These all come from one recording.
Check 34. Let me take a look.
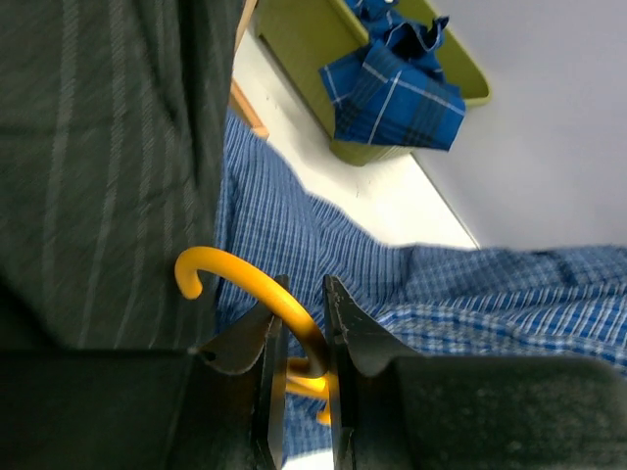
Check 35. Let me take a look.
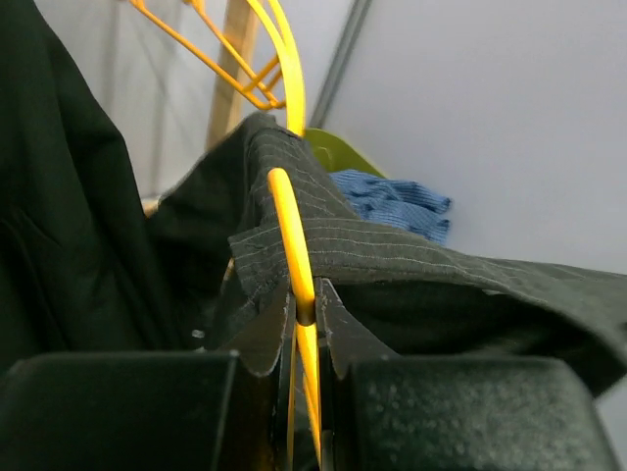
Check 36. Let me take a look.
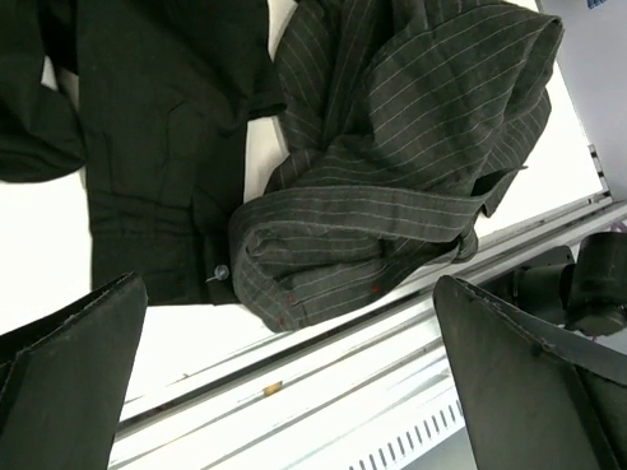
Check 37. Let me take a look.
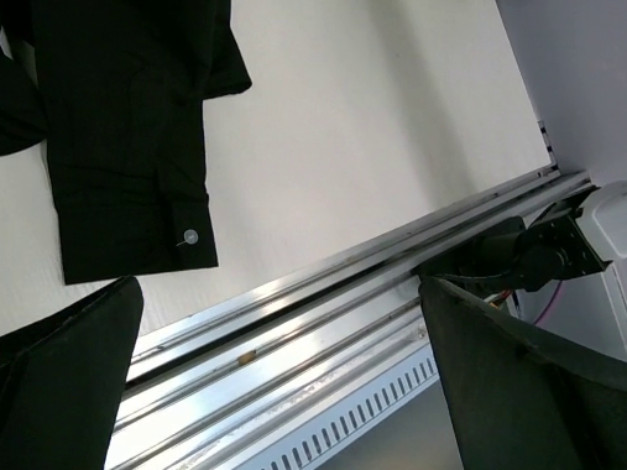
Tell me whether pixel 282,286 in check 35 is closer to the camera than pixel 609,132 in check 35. Yes.
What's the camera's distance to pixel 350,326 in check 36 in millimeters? 460 millimetres.
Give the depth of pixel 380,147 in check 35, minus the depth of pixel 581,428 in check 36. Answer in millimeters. 795 millimetres.
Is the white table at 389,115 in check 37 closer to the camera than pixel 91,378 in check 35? No.
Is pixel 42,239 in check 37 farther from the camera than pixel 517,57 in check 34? No.
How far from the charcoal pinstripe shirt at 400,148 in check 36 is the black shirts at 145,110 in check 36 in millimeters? 185 millimetres.
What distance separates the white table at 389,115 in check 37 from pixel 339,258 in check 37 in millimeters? 182 millimetres.
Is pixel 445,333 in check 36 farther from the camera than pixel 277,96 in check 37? No.
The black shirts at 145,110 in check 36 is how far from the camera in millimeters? 345 millimetres.
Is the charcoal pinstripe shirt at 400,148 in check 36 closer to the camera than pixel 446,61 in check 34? Yes.
